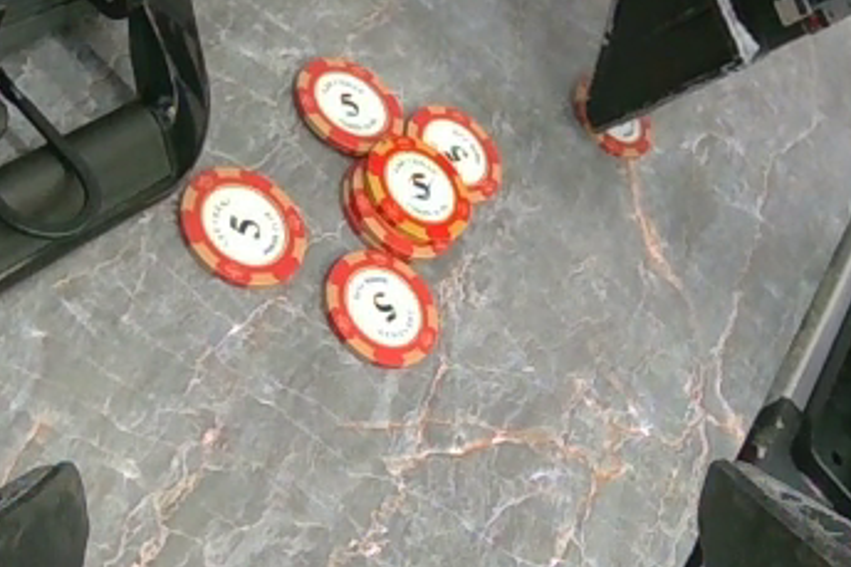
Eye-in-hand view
How wide does the red-and-white chip at (238, 216) measure? 3.8 cm
What's the minimum gripper opening that fits around the top chip at (347, 105)? 3.5 cm
What's the z-distance of the top chip at (347, 105) from the camera? 35.8 cm
How far does the red-and-white chip at (238, 216) lie from the point of view of this shot? 31.6 cm
